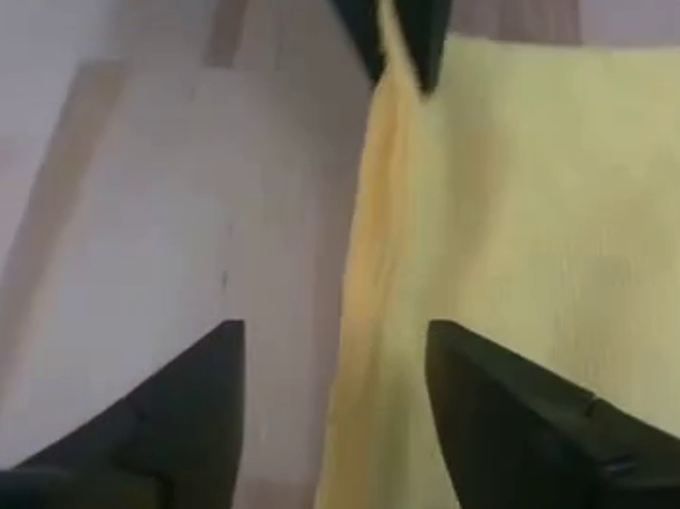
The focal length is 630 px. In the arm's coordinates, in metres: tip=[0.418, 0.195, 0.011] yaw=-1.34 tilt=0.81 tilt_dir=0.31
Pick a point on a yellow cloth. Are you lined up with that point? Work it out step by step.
Yellow cloth: pixel (623, 202)
Spot straight below the gripper: (337, 371)
Error right in the picture ≈ 0.065 m
Error up in the picture ≈ 0.037 m
Picture right, in the arm's axes = (cos(yaw), sin(yaw)) = (cos(-1.34), sin(-1.34)) = (0.229, -0.973)
Picture up, in the arm's axes = (-sin(yaw), cos(yaw)) = (0.973, 0.229)
Move = error right × picture right + error up × picture up = 0.065 × (0.229, -0.973) + 0.037 × (0.973, 0.229) = (0.051, -0.055) m
Target = tip + move = (0.418, 0.195) + (0.051, -0.055) = (0.469, 0.140) m
Distance to move = √(0.051² + (-0.055)²) = 0.075 m
Lined up (within 0.02 m)? 0.075 ≥ 0.02, so no
